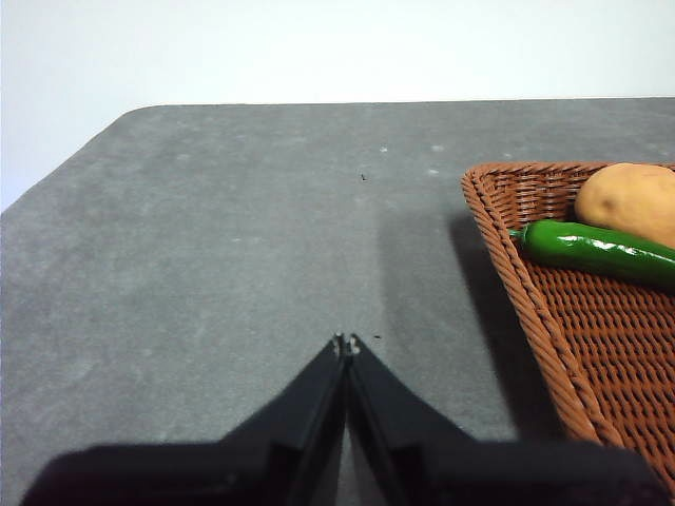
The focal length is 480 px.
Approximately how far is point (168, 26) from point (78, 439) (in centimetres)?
61.4

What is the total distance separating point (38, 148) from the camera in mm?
748

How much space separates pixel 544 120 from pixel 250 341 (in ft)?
1.792

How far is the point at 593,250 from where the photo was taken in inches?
13.04

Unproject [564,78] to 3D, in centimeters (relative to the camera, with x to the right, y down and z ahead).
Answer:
(33.8, -27.1, 74.4)

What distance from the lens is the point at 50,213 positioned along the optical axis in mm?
453

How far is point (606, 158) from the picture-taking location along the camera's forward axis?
553 millimetres

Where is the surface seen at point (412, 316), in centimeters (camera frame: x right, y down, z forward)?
(4.6, 4.3, 32.6)

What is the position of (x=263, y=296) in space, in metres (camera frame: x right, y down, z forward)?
(-0.059, 0.031, 0.345)

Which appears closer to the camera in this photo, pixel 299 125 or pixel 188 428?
pixel 188 428

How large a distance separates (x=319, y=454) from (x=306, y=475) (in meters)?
0.011

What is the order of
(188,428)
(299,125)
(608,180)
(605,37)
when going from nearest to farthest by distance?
1. (188,428)
2. (608,180)
3. (299,125)
4. (605,37)

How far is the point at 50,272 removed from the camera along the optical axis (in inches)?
14.66

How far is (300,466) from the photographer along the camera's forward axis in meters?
0.071

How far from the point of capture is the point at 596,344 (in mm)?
288

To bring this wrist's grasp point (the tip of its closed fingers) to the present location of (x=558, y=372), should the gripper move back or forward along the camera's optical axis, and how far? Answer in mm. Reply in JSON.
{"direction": "forward", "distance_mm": 80}

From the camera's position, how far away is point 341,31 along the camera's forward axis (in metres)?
0.698

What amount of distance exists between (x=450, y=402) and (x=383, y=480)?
0.198 meters

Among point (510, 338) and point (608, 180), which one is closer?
point (510, 338)

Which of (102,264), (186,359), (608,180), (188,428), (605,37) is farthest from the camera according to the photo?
(605,37)

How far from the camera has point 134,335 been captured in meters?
0.313

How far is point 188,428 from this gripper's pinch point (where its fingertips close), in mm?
160

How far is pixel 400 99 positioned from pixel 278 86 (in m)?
0.189

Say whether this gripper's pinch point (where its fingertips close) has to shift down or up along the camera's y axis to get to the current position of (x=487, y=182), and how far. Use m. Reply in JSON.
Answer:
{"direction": "up", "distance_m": 0.082}

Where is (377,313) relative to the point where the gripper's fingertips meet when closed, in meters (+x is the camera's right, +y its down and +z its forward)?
(0.022, 0.014, 0.195)

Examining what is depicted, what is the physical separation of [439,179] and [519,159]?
0.370 feet

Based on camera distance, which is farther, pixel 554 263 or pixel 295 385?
pixel 554 263
